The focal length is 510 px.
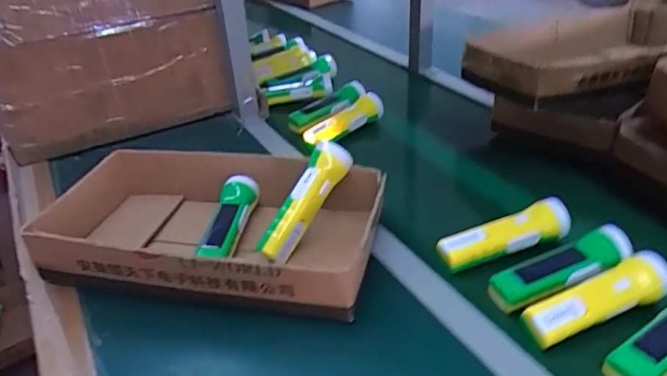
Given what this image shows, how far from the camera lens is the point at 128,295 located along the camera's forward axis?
623 mm

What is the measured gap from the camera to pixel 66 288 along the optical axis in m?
0.66

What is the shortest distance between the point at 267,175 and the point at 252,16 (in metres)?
1.57

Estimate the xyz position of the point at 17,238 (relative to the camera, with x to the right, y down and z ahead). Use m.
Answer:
(-0.397, 0.064, 0.648)

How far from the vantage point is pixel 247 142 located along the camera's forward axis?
3.277 feet

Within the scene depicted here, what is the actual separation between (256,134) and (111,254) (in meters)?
0.48

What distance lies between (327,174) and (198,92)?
464 mm

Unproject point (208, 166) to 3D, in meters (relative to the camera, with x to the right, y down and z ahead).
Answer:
(-0.185, -0.032, 0.764)

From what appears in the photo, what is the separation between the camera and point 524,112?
2.895ft

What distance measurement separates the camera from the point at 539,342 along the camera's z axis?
20.84 inches

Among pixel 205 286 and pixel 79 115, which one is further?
pixel 79 115

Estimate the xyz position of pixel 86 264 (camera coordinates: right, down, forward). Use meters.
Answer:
(-0.294, 0.091, 0.614)

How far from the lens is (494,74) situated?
0.91 meters

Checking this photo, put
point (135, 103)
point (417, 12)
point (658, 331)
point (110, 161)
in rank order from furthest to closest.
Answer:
point (417, 12) > point (135, 103) > point (110, 161) > point (658, 331)

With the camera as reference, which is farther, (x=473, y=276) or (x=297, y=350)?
(x=473, y=276)

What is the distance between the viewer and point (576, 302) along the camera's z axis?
21.07 inches

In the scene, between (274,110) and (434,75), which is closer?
(274,110)

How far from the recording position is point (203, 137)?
1023mm

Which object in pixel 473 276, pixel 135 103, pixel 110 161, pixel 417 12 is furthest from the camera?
pixel 417 12

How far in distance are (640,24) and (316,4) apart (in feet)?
3.97

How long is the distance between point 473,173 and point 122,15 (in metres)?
0.72

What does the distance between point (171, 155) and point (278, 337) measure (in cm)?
34.9

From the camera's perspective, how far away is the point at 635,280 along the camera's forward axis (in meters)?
0.56
